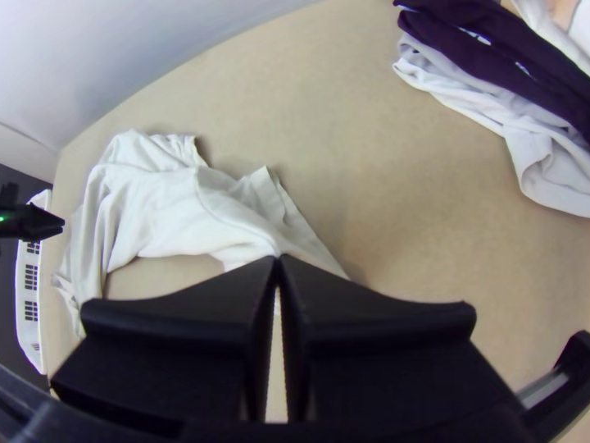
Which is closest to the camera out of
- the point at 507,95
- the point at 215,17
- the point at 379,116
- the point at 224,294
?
the point at 224,294

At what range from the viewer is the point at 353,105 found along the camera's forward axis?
25.4 cm

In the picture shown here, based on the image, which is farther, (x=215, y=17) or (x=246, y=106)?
(x=215, y=17)

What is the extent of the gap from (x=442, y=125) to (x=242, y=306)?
0.234 metres

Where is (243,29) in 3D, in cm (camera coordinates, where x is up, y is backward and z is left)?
(38.0, -46.2, 10.0)

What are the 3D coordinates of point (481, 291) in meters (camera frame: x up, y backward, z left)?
(-0.058, -0.179, -0.144)

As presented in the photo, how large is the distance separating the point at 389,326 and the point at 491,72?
0.718 feet

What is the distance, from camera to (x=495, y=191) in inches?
7.33

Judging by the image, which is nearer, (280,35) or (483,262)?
(483,262)

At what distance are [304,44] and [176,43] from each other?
0.356 metres

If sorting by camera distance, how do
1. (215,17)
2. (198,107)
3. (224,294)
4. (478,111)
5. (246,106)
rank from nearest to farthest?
(224,294)
(478,111)
(246,106)
(198,107)
(215,17)

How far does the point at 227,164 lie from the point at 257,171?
0.153 feet

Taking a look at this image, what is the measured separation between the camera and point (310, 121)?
271mm

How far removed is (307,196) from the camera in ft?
0.841

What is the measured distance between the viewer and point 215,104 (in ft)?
1.100

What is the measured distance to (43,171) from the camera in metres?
1.013

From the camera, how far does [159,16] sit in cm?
39.5

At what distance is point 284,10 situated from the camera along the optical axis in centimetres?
42.0

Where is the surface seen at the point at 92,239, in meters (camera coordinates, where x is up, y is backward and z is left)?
(-0.036, -0.343, 0.302)

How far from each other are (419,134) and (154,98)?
0.423 m

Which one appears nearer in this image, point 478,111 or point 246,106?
point 478,111

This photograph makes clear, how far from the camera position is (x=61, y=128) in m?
0.696

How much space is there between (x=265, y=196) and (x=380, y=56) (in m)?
0.192
